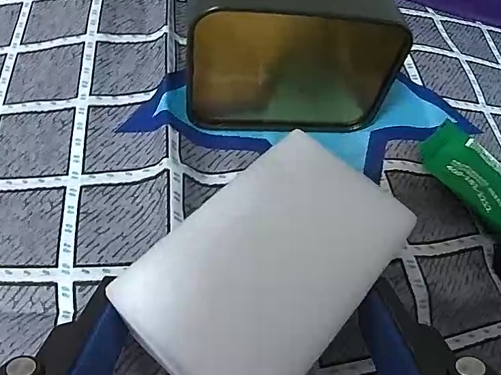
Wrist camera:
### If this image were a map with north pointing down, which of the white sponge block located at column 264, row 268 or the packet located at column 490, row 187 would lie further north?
The white sponge block.

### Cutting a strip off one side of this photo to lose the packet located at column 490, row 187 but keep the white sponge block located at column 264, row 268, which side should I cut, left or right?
Right.

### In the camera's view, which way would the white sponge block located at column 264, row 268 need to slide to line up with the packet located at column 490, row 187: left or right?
Right.

